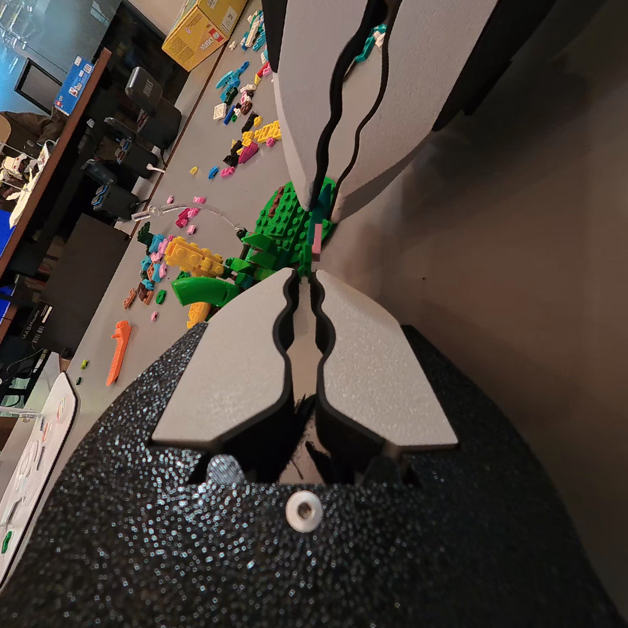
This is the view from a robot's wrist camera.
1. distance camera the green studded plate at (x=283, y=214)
20 centimetres.
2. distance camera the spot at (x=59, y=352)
55 centimetres.
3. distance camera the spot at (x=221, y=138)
36 centimetres.
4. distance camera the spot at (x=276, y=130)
26 centimetres.
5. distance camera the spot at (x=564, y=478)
9 centimetres.
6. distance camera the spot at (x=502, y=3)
9 centimetres.
